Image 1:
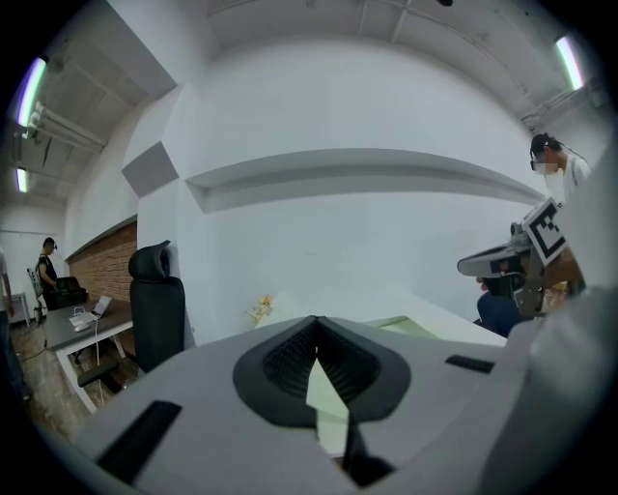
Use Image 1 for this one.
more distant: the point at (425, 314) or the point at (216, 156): the point at (216, 156)
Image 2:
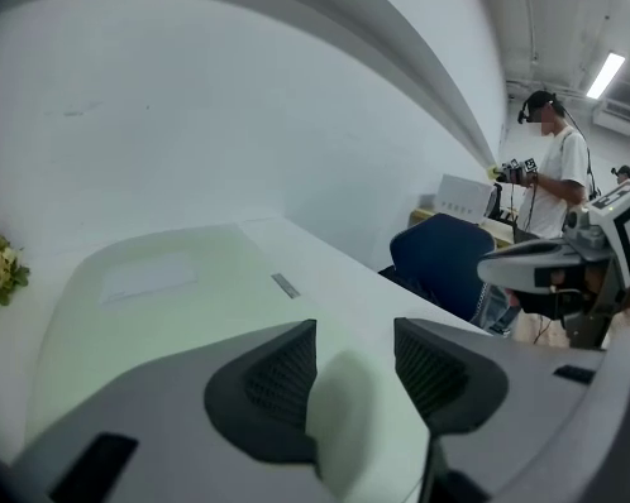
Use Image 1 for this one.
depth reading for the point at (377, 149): 53.4 cm
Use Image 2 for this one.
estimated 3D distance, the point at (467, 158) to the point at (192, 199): 226.5 cm
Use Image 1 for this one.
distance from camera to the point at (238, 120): 53.6 cm
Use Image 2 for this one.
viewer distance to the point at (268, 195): 52.7 cm
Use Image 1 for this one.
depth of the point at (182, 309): 37.5 cm
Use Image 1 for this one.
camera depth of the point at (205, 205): 70.0 cm
